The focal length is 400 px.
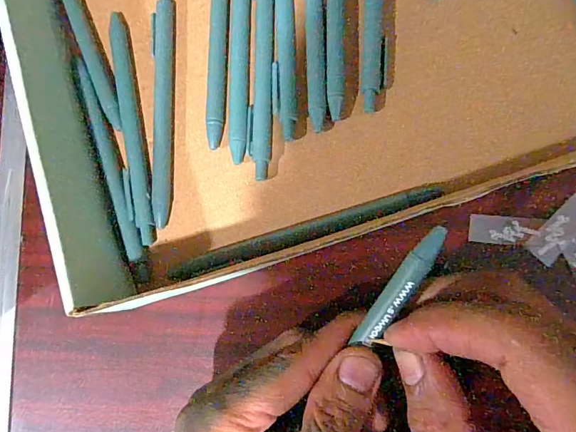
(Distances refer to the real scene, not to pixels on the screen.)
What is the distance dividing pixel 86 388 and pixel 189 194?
0.127 m

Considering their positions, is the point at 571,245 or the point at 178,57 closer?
the point at 571,245

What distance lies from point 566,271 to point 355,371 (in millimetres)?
128

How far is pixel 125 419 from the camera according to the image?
220mm

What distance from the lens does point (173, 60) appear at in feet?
0.804

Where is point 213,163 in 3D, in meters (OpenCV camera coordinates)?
(-0.044, -0.030, 0.233)

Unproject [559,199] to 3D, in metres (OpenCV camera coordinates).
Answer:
(0.138, -0.008, 0.212)

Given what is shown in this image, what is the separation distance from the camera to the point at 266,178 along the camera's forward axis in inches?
8.95

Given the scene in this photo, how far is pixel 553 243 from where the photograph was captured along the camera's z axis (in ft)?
0.694

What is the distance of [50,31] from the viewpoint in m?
0.238

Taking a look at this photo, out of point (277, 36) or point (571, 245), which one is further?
point (277, 36)

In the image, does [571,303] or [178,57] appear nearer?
[571,303]

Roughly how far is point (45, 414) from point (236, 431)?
14.5 centimetres

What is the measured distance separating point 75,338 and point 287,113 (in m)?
0.179

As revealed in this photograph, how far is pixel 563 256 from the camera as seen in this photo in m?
0.210

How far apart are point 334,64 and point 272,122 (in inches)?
1.87

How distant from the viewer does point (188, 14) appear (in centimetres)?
25.0

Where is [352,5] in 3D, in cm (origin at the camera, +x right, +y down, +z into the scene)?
(3.6, -12.0, 23.5)

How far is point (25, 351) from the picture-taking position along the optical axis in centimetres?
23.0

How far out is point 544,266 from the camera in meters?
0.209

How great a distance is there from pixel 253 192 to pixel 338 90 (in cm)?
7.3
